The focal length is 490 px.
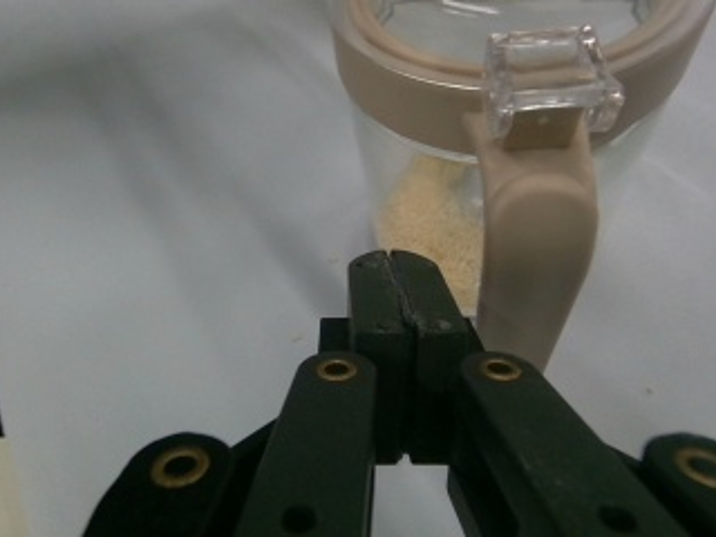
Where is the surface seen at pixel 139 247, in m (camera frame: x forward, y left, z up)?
(0.208, 0.094, 0.009)

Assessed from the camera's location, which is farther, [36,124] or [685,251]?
[36,124]

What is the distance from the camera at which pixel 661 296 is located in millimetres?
160

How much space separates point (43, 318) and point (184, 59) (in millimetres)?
168

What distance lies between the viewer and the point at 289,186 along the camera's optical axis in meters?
0.21

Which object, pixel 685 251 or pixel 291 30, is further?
pixel 291 30

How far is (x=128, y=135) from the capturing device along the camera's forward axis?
0.25 meters

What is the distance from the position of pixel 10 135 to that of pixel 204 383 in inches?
8.08

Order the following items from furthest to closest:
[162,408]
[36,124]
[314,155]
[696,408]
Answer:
[36,124], [314,155], [162,408], [696,408]

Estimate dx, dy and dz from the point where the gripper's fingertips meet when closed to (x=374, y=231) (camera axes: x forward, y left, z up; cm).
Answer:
(7.7, 0.1, 2.1)

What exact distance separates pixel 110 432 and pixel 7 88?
0.806 feet

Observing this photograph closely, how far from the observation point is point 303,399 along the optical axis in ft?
0.20

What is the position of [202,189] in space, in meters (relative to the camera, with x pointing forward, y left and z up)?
(0.220, 0.071, 0.036)

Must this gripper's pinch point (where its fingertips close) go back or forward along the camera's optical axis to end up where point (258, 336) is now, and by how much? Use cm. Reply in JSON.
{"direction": "forward", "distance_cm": 6.2}

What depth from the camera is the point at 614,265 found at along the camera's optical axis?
16.8 centimetres

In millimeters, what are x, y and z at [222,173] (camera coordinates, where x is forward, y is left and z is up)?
(224, 63, 44)

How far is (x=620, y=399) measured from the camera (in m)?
0.14

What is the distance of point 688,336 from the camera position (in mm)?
151

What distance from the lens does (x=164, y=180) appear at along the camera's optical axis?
22.8 centimetres

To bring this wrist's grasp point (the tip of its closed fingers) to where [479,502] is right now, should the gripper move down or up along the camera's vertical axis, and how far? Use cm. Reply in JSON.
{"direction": "down", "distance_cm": 2.5}

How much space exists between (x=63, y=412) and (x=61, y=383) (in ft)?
0.04

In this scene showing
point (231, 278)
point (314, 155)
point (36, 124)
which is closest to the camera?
point (231, 278)

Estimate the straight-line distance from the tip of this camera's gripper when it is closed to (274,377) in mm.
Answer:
71

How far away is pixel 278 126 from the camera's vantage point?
23.5 centimetres

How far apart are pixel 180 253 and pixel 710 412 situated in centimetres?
19.1

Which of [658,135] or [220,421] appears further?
[658,135]

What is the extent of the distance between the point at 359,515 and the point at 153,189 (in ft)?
0.70
